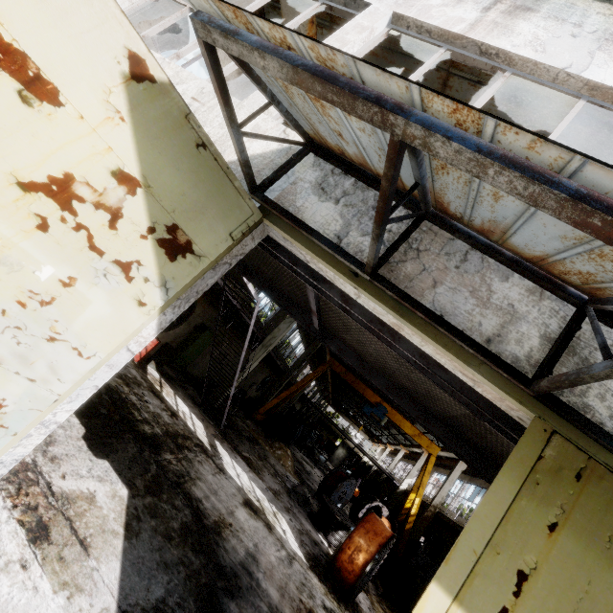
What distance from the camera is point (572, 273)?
2.12m

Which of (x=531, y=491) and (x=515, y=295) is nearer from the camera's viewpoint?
(x=531, y=491)

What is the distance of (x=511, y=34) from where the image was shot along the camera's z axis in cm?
391

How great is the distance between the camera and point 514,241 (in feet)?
7.41

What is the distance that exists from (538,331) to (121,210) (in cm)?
339

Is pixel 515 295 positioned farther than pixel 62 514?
No

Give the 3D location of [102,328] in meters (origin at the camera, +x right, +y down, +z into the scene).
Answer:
(-1.66, 0.18, 2.51)

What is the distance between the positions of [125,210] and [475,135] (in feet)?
7.81

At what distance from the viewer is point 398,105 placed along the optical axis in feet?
4.46

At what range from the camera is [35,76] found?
76.2 inches

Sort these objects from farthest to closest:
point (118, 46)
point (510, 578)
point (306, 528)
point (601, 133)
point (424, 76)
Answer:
point (306, 528) → point (424, 76) → point (601, 133) → point (118, 46) → point (510, 578)

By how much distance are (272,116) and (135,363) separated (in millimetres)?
9825

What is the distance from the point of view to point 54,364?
2.39 meters

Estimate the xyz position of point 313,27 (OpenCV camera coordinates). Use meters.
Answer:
(0.14, -5.47, 6.00)

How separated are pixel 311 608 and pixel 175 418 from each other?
5856 millimetres

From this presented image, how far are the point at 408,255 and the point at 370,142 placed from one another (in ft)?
3.39

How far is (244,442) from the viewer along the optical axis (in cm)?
1389

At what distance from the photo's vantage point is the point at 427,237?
2.83 metres

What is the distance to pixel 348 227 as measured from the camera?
2.94 m

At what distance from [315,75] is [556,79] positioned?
4.01 metres

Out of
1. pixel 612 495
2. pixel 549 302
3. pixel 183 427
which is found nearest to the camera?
pixel 612 495

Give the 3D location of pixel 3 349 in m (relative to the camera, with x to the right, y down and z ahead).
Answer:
(-2.17, 0.31, 2.19)
